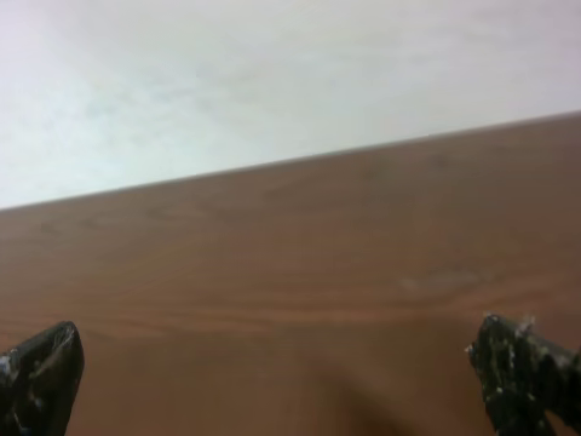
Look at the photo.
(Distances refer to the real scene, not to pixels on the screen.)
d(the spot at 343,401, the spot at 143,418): 15.3 cm
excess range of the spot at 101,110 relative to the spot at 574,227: 25.3 cm
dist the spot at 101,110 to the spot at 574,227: 64.8 cm
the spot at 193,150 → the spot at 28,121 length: 29.4 cm
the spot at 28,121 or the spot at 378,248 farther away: the spot at 28,121
